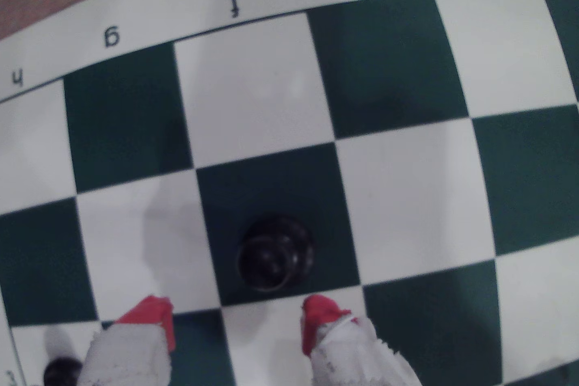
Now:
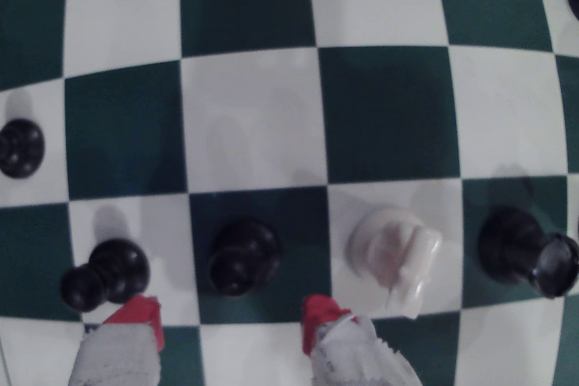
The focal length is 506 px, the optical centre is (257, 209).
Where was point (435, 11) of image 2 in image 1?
[483, 221]
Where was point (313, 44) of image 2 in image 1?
[357, 283]
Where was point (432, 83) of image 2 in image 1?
[478, 303]
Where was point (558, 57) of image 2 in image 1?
out of view
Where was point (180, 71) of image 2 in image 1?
[221, 321]
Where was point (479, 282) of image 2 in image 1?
out of view
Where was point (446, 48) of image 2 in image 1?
[493, 262]
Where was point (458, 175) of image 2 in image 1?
[499, 382]
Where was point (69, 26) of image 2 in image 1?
[91, 265]
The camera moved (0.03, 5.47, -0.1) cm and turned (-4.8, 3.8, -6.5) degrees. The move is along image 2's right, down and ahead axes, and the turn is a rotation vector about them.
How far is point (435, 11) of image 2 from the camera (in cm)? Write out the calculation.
Same point in image 1: (483, 221)
Lens distortion: too large to triangulate
Depth by eye ≈ 12.2 cm
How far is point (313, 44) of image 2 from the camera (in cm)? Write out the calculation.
Same point in image 1: (357, 283)
Lens distortion: too large to triangulate
Depth by eye ≈ 12.7 cm
